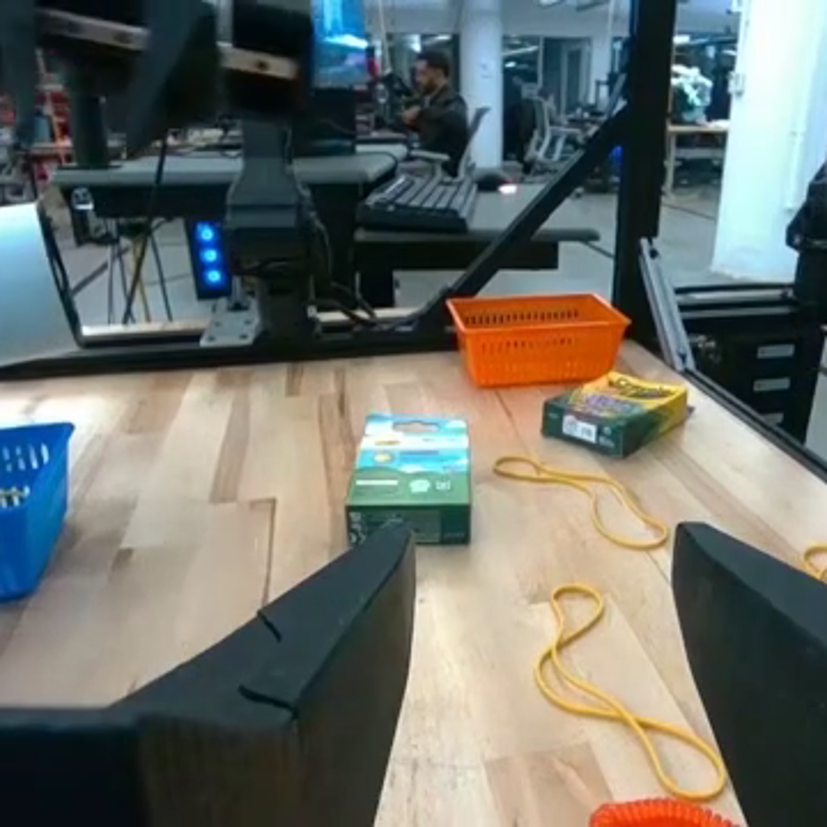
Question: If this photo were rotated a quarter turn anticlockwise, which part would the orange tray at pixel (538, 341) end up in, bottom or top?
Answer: Top.

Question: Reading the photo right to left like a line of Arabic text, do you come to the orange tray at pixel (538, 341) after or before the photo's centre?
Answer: Before.

